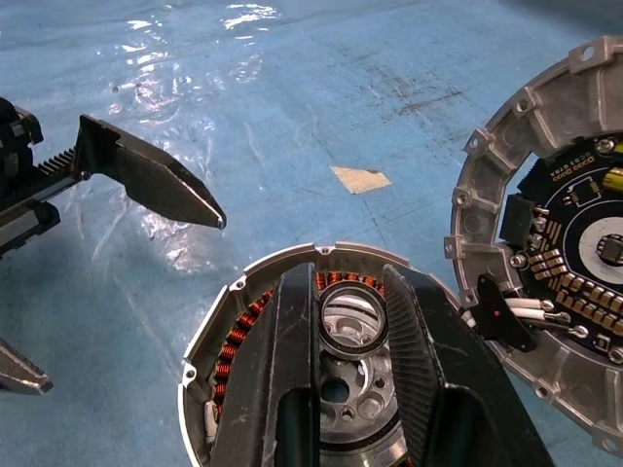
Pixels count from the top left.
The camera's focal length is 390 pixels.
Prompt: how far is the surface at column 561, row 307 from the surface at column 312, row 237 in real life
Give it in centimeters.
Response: 11.3

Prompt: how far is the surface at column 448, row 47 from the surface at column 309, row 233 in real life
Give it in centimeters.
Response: 23.1

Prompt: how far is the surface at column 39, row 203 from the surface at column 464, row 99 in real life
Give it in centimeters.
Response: 25.9

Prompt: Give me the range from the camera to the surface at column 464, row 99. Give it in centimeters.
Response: 26.6

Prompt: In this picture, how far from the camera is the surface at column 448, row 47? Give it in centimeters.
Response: 31.8

